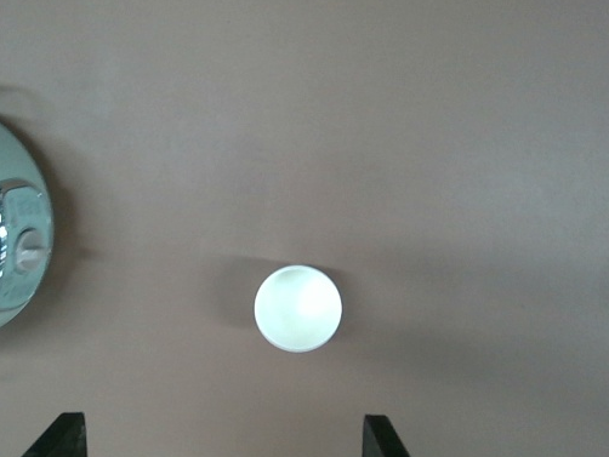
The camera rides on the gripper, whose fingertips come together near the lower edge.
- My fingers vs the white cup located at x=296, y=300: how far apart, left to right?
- 49 millimeters right.
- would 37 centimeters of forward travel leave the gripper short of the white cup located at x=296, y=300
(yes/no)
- No.
